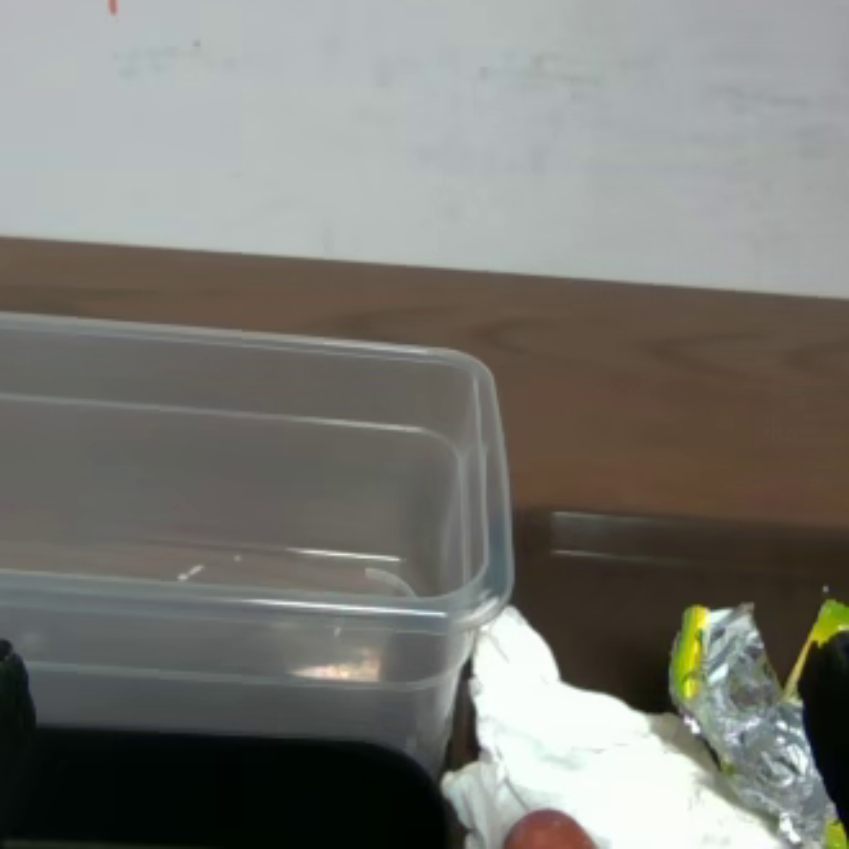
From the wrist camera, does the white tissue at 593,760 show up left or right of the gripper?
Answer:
right
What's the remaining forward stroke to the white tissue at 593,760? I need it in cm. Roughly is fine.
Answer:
about 11 centimetres
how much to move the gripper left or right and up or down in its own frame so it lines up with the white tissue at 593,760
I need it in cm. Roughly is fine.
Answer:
right: 6 centimetres / down: 14 centimetres
